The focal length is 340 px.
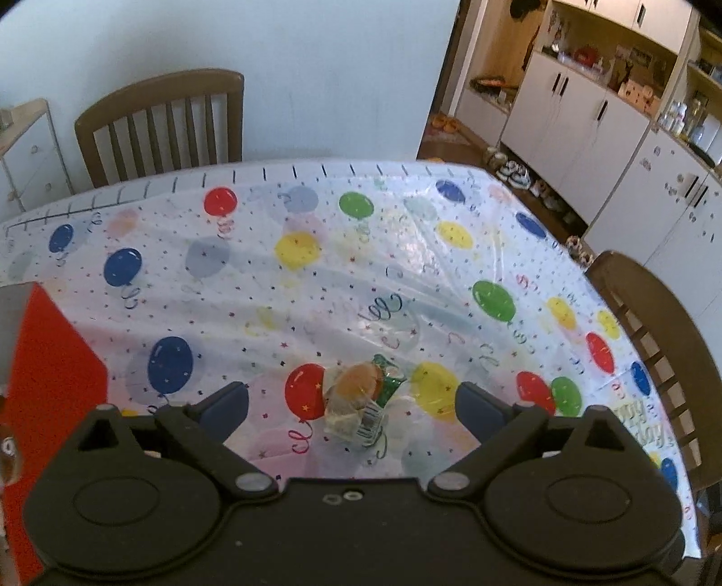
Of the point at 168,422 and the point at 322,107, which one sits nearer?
the point at 168,422

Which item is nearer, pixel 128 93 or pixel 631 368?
pixel 631 368

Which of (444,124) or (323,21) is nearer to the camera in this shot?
(323,21)

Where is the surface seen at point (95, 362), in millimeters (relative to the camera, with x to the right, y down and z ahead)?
(-187, 40, 189)

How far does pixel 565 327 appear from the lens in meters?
0.306

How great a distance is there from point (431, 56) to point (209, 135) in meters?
0.744

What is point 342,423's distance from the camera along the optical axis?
0.194 metres

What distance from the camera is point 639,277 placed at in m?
0.388

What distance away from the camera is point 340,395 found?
0.678 ft

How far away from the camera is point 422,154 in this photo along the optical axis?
6.939ft

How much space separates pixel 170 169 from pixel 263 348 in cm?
81.3

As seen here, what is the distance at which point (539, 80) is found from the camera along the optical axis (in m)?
1.582

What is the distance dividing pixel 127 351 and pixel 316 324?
15.7cm

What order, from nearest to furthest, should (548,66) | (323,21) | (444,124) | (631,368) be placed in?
(631,368) < (323,21) < (548,66) < (444,124)

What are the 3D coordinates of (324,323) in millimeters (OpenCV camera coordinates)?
(-24, 13, 267)

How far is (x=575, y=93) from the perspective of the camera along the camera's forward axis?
137.5 centimetres

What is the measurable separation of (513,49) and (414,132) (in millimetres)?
2019

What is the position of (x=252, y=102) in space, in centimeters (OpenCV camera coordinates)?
(-30.7, -61.5, 84.0)

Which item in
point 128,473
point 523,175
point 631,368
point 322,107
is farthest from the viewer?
point 523,175

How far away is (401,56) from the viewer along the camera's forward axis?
840 mm

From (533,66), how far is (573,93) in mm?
396

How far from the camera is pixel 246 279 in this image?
0.922 ft
